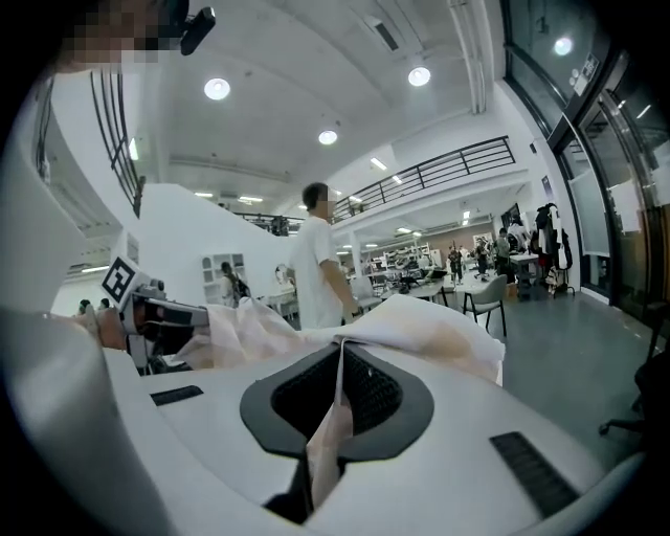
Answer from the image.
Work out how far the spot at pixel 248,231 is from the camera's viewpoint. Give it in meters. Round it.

approx. 3.2 m

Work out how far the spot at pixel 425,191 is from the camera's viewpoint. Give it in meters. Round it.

approx. 3.2 m

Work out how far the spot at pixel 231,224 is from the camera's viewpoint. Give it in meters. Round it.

approx. 2.9 m

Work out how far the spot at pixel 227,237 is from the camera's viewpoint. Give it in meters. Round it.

approx. 2.8 m

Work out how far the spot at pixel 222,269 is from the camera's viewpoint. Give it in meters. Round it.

approx. 2.6 m

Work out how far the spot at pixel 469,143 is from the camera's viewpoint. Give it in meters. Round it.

approx. 2.5 m

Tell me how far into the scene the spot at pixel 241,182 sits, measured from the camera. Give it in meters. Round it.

approx. 4.9 m

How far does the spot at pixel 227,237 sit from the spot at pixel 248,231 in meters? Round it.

approx. 0.5 m

